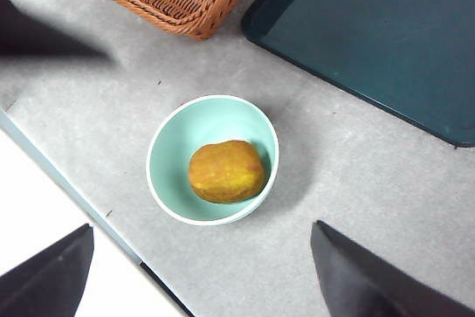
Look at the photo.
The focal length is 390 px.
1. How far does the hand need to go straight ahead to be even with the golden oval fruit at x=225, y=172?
Only counting the approach direction, the golden oval fruit at x=225, y=172 is forward of the fingertip plane by 20 centimeters.
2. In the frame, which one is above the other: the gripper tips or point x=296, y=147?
In the frame, point x=296, y=147 is above the gripper tips.
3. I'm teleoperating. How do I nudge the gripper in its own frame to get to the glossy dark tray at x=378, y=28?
In gripper coordinates, the offset from the fingertips to the glossy dark tray at x=378, y=28 is 17 centimeters to the right, 3 centimeters up and 30 centimeters forward.
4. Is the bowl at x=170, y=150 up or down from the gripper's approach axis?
For pointing at the bowl at x=170, y=150, the required vertical shift in gripper coordinates is down.
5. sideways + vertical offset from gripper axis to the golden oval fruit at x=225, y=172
To center the golden oval fruit at x=225, y=172 on the tool axis, the gripper moves 2 centimeters to the right and 8 centimeters down.
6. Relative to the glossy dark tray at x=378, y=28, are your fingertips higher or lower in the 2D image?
In the 2D image, the fingertips appear lower than the glossy dark tray at x=378, y=28.
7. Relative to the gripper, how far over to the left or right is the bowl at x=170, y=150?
The horizontal offset in the image from the tool tip to the bowl at x=170, y=150 is 3 centimeters to the left.
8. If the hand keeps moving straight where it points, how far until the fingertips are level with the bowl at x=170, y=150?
The fingertips would draw level with the bowl at x=170, y=150 after a forward move of 24 centimeters.
